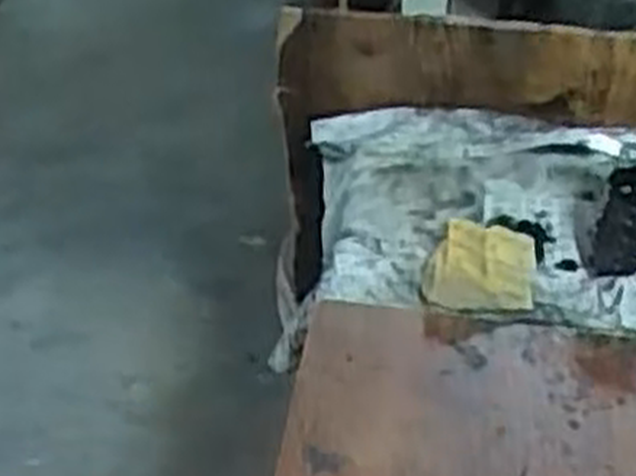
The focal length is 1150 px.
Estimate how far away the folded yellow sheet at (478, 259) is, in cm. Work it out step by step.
Edges: (423, 269), (536, 269)
Physical size ≈ 7.6 cm
Apparent size = 536 − 423 = 113 px
Depth = focal length × physical size ÷ apparent size = 1150 × 7.6 ÷ 113 = 77.3 cm
